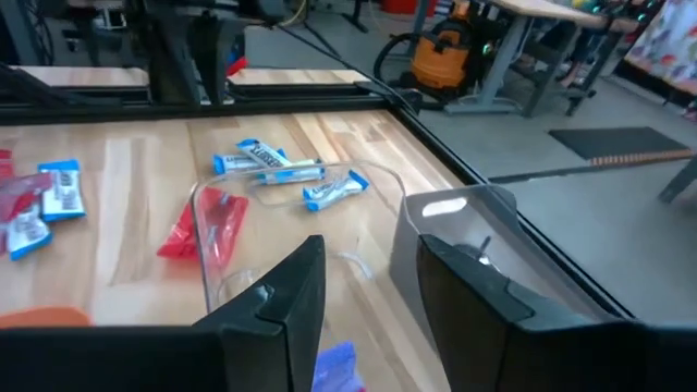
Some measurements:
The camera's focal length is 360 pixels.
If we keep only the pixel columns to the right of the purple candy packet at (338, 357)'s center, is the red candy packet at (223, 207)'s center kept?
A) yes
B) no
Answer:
B
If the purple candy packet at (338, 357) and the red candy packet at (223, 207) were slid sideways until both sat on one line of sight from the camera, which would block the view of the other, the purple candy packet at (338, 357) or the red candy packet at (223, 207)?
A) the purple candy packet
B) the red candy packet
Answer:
A
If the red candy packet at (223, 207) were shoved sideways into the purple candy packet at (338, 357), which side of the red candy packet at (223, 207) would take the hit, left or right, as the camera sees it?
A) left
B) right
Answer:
B
